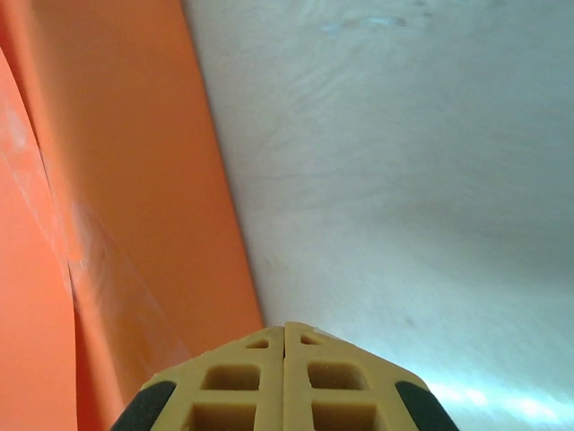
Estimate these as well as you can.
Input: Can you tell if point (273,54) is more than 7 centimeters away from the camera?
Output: yes
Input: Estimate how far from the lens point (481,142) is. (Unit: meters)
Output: 0.104 meters
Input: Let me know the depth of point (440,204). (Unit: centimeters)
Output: 11.2 centimeters
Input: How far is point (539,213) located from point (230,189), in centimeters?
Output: 11.2 centimeters
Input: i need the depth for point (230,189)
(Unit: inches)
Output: 6.2 inches
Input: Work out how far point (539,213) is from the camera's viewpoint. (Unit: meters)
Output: 0.099 meters
